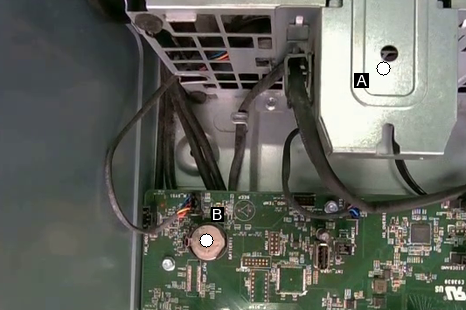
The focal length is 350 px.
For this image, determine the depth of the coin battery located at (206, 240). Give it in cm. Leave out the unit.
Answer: 20
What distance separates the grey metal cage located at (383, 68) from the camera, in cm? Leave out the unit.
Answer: 12
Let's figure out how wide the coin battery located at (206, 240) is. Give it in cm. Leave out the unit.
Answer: 2
